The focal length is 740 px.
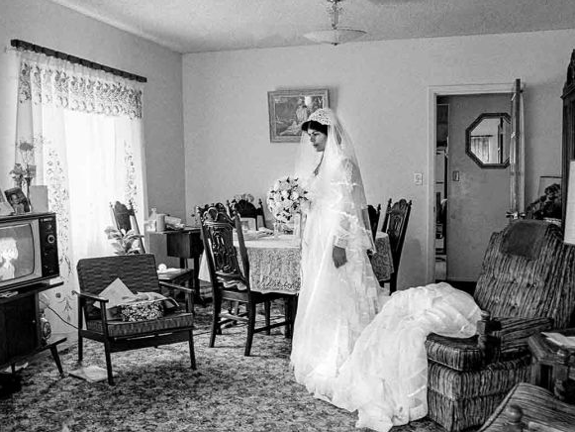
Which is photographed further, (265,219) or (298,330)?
(265,219)

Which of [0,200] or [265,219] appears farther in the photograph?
[265,219]

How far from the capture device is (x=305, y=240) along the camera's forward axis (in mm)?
4673

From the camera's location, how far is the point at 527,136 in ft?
23.9

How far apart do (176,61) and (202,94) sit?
442 millimetres

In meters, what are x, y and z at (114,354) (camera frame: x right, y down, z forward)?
(-1.27, 1.02, 5.35)

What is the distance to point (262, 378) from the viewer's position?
15.3 ft

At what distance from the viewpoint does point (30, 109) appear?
5301 mm

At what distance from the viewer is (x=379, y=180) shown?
25.1 feet

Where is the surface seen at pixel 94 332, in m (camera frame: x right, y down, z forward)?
(-1.21, 0.73, 4.55)

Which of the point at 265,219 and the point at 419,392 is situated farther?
the point at 265,219

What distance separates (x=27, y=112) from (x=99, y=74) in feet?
3.63

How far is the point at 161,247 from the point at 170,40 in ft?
6.76

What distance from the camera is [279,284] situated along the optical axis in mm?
5228

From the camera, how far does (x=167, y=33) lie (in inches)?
275

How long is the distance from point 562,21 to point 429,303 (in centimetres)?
381

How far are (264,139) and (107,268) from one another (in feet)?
11.1

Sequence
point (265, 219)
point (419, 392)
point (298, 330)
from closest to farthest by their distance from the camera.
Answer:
point (419, 392) → point (298, 330) → point (265, 219)

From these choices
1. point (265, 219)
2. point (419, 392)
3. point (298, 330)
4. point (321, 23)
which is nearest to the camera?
point (419, 392)

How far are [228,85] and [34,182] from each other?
3143 mm

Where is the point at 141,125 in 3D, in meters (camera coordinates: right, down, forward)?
(-1.40, -0.86, 7.01)

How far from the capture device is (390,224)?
251 inches

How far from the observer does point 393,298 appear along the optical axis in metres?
4.36
